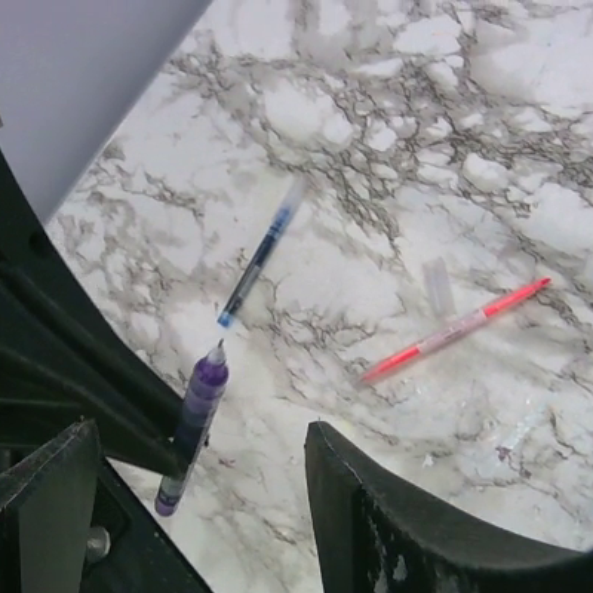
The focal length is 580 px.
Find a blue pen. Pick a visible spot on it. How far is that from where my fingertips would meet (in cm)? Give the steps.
Where the fingertips would meet: at (199, 436), depth ~ 14.9 cm
Blue pen: at (288, 208), depth ~ 50.0 cm
Ahead = object depth - fingertip depth = 50.0 - 14.9 = 35.1 cm
Right of the fingertips ~ 6.2 cm
Down from the fingertips ~ -15.0 cm
Total distance = sqrt(ahead**2 + right**2 + down**2) = sqrt(35.1**2 + 6.2**2 + (-15.0)**2) = 38.7 cm
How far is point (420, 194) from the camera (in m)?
0.442
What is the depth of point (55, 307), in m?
0.175
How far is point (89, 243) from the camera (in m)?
0.614
